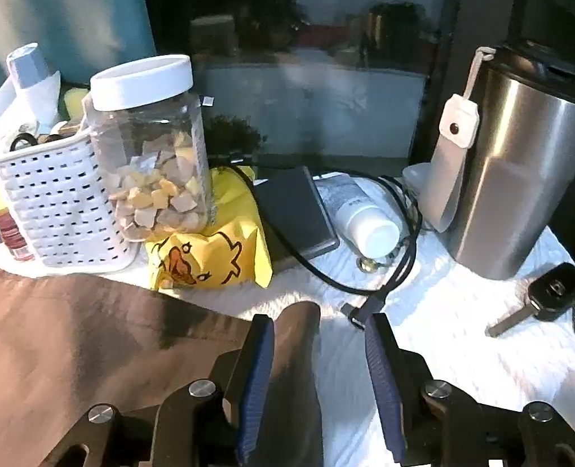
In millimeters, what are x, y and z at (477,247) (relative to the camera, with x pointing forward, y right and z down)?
(227, 138, 10)

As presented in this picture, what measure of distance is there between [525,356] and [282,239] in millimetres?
186

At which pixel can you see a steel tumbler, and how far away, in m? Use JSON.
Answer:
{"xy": [509, 161], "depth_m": 0.179}

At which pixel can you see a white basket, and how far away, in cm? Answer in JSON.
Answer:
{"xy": [58, 201], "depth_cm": 20.4}

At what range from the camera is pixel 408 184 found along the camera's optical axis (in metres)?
0.29

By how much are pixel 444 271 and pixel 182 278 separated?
18.6 cm

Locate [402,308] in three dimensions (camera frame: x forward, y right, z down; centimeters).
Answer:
(21.8, 7.5, 5.0)

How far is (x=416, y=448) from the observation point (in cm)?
6.2

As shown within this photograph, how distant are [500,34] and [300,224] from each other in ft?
0.93

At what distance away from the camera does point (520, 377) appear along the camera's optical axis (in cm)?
16.8

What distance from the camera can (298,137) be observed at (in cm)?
40.9

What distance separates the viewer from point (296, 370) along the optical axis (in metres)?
0.17

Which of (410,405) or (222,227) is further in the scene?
(222,227)

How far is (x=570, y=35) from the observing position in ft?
0.76

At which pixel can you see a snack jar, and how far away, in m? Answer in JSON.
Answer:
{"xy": [147, 146], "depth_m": 0.193}

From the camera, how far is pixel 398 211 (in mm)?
293

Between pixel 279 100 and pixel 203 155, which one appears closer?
pixel 203 155

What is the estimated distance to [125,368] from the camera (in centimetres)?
17.1

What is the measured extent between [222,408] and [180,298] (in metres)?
0.14

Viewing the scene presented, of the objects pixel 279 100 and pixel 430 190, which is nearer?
pixel 430 190
